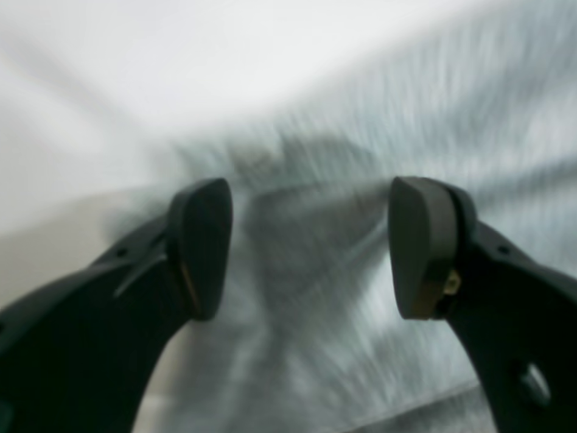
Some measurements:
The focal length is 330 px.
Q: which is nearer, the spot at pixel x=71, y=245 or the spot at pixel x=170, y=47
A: spot at pixel x=170, y=47
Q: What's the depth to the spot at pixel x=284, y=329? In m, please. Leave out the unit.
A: 0.160
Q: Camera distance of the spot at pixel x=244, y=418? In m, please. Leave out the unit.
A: 0.180
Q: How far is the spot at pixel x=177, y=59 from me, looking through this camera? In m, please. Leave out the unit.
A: 0.127
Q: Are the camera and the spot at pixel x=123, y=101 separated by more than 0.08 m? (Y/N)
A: Y.
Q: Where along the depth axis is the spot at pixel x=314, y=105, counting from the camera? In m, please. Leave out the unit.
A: 0.127
